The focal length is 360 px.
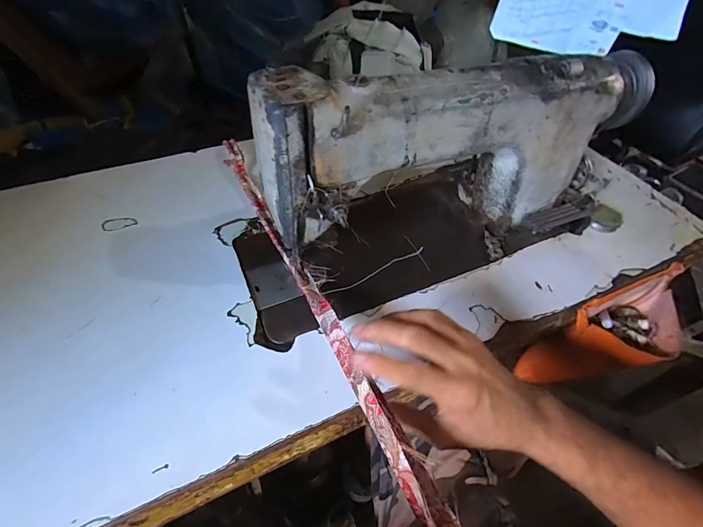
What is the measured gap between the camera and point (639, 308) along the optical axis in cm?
57.9

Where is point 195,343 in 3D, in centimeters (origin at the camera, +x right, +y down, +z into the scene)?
(-17.1, 8.8, 39.8)

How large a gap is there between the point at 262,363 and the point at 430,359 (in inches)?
7.49

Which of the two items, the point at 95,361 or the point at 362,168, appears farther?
the point at 95,361

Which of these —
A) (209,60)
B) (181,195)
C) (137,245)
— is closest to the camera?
(137,245)

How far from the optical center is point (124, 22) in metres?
1.791

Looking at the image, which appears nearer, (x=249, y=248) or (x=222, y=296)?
(x=222, y=296)

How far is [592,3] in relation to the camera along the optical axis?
55.8 centimetres

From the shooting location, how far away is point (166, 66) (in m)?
1.973

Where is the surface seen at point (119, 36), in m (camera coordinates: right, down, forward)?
(-1.179, -1.150, 1.841)

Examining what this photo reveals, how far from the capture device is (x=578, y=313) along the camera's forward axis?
46.7 centimetres

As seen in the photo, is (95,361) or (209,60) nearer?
(95,361)

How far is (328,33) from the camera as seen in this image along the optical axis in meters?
1.596

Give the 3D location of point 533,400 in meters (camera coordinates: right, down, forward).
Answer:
(0.154, 0.116, 0.306)

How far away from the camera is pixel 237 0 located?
1.961 m

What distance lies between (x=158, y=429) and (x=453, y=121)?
0.406 meters

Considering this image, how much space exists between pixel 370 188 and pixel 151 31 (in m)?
1.939

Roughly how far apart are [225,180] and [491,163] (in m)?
0.408

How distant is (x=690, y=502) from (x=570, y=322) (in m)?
0.216

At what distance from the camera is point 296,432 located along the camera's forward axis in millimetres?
341

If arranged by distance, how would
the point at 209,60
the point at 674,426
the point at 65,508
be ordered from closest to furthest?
the point at 65,508
the point at 674,426
the point at 209,60

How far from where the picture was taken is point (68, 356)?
38.3cm

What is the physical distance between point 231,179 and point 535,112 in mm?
445
